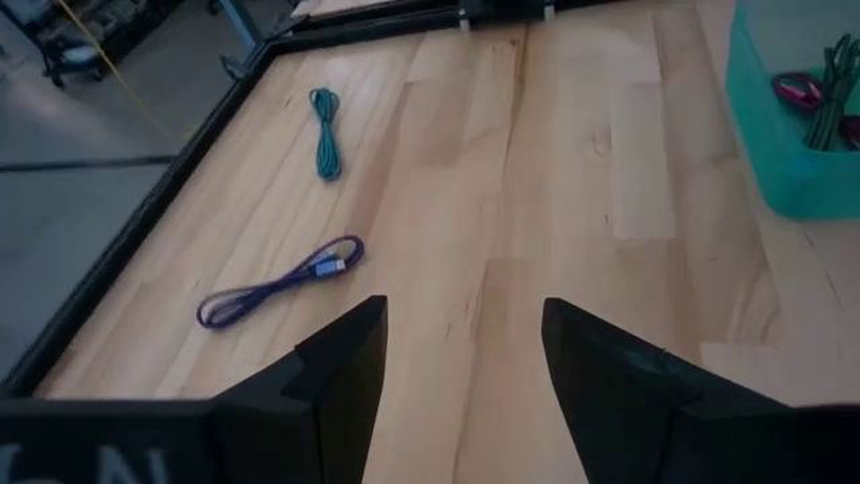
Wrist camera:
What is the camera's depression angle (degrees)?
49
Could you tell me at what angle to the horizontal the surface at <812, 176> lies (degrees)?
87
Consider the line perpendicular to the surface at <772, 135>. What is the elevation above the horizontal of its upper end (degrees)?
7
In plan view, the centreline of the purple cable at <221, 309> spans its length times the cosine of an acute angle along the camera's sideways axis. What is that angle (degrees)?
16
